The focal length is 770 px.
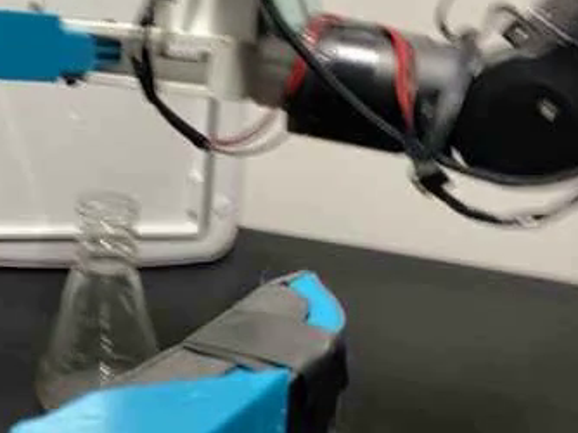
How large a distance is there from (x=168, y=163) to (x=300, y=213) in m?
0.189

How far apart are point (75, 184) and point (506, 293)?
40.6 centimetres

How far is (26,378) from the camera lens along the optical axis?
1.613 ft

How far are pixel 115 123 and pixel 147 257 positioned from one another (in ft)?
0.406

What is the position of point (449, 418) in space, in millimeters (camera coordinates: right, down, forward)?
(102, 131, 522)

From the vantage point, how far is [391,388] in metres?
0.546

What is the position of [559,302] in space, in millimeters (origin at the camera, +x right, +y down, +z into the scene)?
(242, 78, 745)

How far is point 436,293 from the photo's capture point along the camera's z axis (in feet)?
2.382

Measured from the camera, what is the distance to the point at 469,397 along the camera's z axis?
21.69 inches

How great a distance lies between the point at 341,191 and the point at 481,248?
5.88 inches

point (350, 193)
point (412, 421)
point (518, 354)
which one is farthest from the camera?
point (350, 193)

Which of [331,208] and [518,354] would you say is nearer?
[518,354]

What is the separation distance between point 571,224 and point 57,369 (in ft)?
1.772

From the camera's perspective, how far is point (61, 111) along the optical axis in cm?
64.2

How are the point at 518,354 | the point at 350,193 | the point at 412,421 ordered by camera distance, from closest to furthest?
the point at 412,421 → the point at 518,354 → the point at 350,193

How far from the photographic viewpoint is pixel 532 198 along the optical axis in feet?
2.601

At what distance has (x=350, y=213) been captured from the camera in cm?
81.5

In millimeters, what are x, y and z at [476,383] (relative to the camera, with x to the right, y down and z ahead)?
(131, 118, 571)

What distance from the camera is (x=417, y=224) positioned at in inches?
31.90

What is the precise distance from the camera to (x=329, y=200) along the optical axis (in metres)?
0.813

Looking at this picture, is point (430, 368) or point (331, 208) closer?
point (430, 368)

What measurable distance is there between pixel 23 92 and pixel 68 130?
0.159ft

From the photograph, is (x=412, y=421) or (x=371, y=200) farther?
(x=371, y=200)
